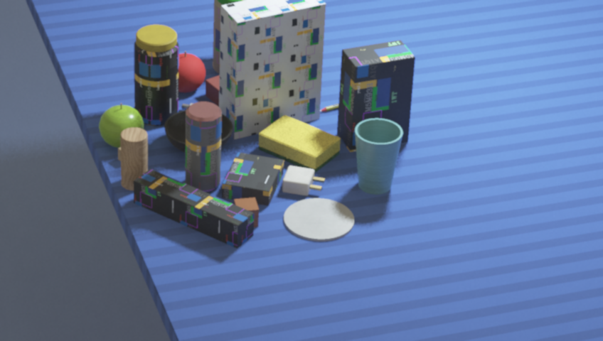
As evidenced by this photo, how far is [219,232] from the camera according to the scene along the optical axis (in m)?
2.870

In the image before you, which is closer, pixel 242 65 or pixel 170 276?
pixel 170 276

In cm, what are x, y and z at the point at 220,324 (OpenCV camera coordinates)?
(-11.2, 21.1, 271.7)

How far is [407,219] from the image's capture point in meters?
2.944

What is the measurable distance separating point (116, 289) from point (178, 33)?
0.756 metres

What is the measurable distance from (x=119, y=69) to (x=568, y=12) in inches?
31.93

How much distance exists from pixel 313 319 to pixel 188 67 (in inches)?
24.06

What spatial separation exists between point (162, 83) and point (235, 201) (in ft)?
0.903

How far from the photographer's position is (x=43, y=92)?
4.546 meters

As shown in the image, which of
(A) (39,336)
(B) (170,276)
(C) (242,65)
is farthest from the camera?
(A) (39,336)

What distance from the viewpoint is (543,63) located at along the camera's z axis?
333.8cm

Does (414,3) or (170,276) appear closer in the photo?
(170,276)

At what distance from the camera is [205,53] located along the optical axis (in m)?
3.320

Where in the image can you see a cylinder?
[133,155]

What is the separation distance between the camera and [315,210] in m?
2.945

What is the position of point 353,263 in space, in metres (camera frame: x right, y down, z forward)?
(0.074, 0.134, 2.845)

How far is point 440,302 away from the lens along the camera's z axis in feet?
9.115

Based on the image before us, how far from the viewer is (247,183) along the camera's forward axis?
2.957m
